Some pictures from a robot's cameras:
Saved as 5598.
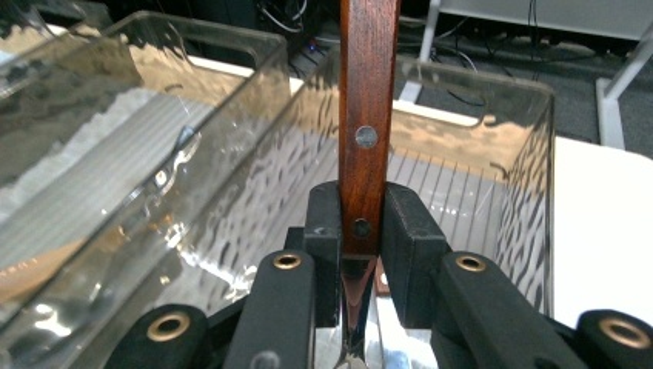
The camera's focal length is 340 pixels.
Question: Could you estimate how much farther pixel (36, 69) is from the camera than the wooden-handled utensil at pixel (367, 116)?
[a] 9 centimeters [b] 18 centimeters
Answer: [b]

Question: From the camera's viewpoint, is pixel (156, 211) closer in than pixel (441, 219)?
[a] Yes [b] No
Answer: [a]

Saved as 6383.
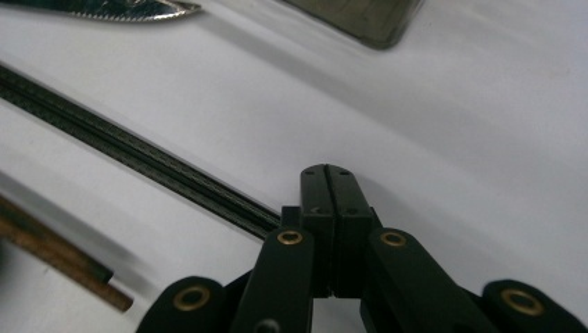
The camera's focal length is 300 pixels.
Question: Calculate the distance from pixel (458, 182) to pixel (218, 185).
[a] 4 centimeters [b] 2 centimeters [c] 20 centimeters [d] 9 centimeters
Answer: [d]

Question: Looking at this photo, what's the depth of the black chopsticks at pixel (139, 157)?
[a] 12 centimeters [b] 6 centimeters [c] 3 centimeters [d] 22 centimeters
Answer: [a]

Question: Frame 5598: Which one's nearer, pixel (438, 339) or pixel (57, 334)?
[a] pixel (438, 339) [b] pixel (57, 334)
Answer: [a]

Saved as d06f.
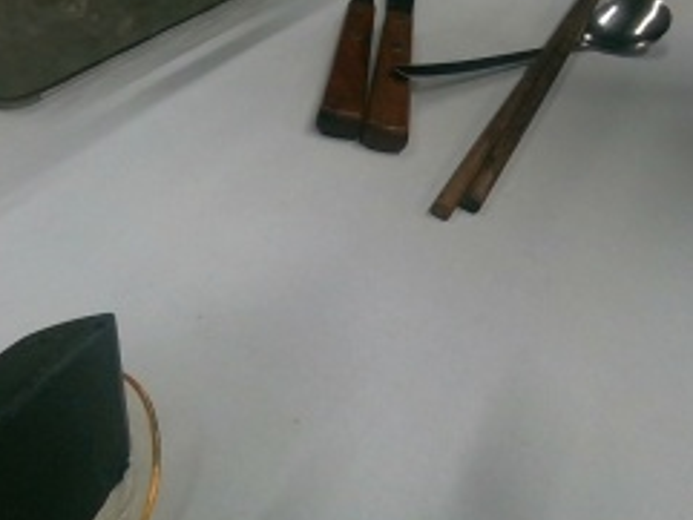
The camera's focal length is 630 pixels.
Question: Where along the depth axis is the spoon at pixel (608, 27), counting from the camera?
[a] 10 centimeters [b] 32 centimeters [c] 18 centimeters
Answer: [b]

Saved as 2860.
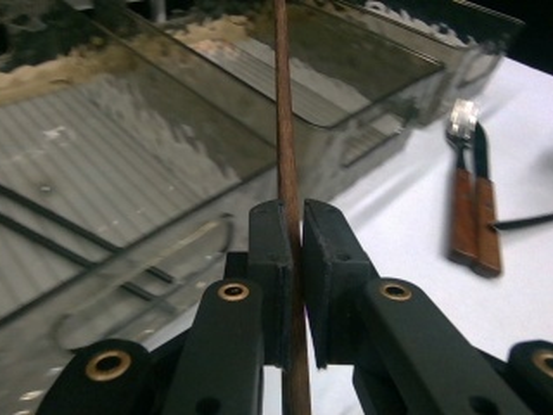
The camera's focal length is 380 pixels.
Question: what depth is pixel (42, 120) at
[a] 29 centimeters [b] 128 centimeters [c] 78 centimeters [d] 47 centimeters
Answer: [a]

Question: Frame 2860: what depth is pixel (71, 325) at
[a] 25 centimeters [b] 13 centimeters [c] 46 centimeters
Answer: [b]

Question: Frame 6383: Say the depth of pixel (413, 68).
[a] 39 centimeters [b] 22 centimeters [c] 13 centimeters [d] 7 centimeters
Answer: [c]

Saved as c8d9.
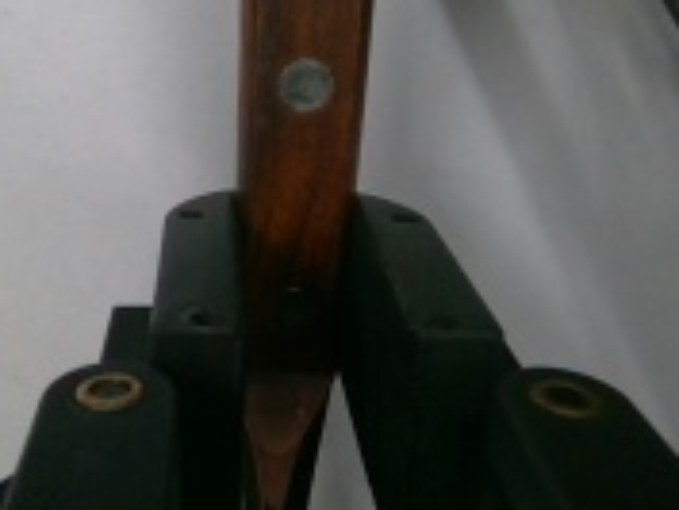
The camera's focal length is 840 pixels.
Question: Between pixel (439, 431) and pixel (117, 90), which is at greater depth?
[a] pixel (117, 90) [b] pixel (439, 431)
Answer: [a]

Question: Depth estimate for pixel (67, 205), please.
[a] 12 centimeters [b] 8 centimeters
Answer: [a]

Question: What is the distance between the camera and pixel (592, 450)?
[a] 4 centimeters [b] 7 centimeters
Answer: [b]

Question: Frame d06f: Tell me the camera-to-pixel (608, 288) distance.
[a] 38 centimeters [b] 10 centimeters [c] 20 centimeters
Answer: [c]

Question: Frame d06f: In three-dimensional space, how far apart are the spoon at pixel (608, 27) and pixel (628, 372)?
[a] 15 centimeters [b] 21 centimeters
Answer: [b]

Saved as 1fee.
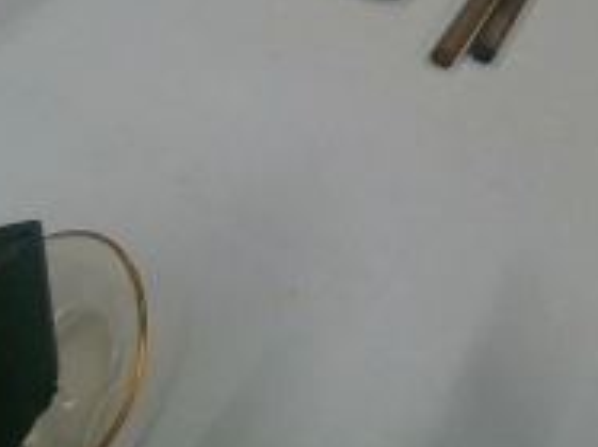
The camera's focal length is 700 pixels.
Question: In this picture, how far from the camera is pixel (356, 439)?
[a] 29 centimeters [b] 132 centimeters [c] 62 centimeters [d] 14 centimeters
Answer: [d]

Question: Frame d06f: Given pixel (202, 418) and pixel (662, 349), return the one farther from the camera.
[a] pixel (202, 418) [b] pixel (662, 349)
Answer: [b]

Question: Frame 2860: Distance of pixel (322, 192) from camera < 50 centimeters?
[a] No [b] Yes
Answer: [b]

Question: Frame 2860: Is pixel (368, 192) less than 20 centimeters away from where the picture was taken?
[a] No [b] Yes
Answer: [a]

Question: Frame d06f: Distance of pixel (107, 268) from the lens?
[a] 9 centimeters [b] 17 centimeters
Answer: [b]

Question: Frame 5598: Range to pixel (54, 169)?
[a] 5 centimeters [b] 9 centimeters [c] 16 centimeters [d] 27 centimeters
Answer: [d]

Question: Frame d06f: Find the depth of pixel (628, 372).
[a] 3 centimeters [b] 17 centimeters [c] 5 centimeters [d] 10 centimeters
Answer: [b]

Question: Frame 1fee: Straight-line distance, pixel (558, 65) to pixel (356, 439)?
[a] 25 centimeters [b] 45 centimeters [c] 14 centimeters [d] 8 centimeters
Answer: [c]

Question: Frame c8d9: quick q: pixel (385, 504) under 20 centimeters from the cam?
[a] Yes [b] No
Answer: [a]

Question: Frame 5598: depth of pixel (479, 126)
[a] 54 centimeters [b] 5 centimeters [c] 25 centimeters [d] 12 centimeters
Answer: [c]

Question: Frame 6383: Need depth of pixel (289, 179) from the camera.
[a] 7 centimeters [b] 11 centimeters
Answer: [b]

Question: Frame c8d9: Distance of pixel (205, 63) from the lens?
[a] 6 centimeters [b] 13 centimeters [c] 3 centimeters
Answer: [b]

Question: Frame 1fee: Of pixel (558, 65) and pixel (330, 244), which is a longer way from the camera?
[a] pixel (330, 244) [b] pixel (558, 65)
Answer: [b]

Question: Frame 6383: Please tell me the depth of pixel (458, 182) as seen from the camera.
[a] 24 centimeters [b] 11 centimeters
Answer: [b]

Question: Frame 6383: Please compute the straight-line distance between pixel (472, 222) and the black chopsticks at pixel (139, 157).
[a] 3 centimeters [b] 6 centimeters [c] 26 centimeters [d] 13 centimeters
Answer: [d]

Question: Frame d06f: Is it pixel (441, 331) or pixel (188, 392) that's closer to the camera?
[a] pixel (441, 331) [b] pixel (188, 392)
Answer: [b]

